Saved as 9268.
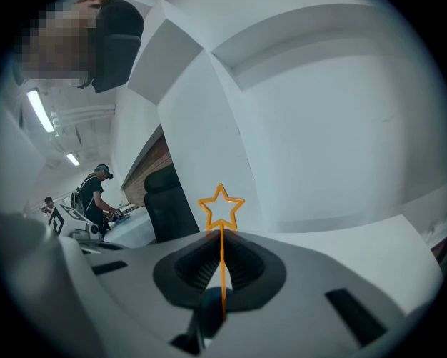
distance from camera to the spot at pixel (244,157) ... 31.6 centimetres.
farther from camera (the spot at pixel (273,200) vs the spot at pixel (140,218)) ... The spot at pixel (140,218).
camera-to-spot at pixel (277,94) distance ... 33.4 centimetres.
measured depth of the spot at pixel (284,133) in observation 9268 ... 37.4 centimetres.
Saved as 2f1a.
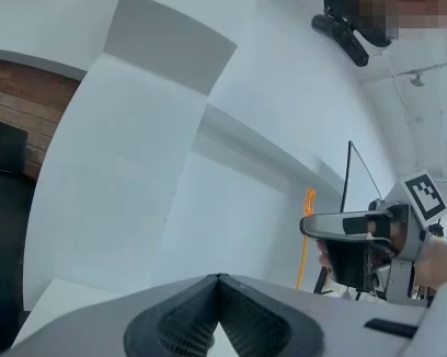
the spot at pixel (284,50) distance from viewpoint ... 88.3 centimetres.
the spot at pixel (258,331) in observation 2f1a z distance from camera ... 5.9 centimetres.
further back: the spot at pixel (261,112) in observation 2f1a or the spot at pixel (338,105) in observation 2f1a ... The spot at pixel (338,105) in observation 2f1a.
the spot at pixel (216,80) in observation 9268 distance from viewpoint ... 28.0 centimetres.
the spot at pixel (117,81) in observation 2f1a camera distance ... 42.5 centimetres.
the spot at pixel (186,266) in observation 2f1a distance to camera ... 66.7 centimetres.
